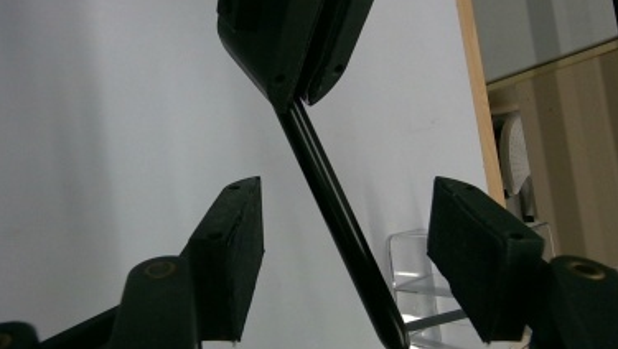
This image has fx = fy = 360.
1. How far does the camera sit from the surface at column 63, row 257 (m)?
0.154 meters
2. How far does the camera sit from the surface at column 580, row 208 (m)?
1.213 meters
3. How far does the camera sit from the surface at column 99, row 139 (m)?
0.170 meters
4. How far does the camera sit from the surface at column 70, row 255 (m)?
0.155 meters
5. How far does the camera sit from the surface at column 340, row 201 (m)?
0.092 meters
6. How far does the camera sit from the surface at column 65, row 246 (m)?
0.155 meters
